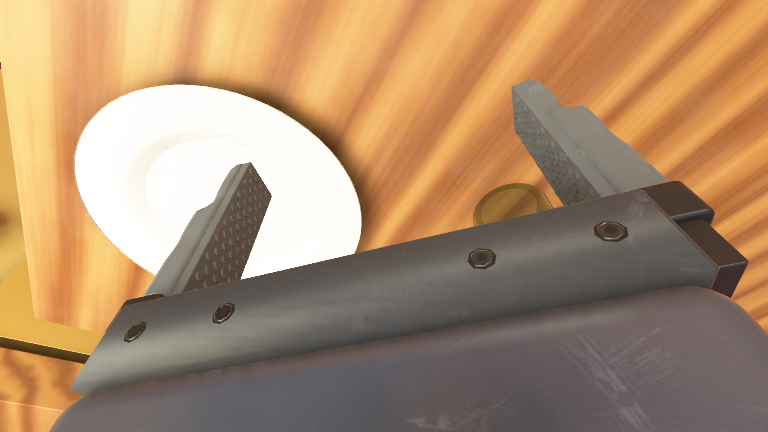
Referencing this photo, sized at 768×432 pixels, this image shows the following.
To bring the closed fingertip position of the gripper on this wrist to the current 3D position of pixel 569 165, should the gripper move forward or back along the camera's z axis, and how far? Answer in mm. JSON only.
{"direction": "back", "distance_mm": 56}

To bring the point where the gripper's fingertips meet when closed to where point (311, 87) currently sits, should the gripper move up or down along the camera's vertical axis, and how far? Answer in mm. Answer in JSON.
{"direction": "up", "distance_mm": 73}

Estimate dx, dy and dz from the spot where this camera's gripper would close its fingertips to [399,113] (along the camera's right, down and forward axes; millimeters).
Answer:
(15, -56, 148)

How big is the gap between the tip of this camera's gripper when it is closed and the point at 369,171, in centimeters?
18.5

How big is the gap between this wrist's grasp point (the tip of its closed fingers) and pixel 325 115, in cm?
16.5

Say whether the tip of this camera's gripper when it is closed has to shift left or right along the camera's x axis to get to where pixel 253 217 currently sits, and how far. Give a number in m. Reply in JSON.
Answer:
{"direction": "left", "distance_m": 0.052}

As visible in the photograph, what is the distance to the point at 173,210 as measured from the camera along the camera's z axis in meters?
0.358

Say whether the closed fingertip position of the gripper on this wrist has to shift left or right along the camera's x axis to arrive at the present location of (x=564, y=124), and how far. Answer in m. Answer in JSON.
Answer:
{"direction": "right", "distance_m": 0.055}

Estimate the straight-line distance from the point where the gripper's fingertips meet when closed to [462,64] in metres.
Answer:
0.164

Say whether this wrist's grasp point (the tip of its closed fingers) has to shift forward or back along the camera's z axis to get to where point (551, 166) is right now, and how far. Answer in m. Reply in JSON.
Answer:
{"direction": "back", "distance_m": 0.043}

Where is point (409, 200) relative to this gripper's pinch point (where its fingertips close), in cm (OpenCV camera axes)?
(2.7, 1.4, 20.7)

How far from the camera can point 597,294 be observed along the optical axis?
0.052m

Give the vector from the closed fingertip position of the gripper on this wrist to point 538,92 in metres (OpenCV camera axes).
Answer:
(0.056, -0.013, -0.028)

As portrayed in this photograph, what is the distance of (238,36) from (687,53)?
13.30 inches

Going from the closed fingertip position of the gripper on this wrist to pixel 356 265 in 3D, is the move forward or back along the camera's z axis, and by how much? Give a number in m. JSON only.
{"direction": "back", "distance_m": 0.084}

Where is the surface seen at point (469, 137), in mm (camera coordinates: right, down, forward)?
(75, -69, 317)

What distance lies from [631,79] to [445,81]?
0.148 m

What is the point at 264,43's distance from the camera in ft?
0.871

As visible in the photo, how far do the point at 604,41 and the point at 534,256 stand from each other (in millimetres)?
286

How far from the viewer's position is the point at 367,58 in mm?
273
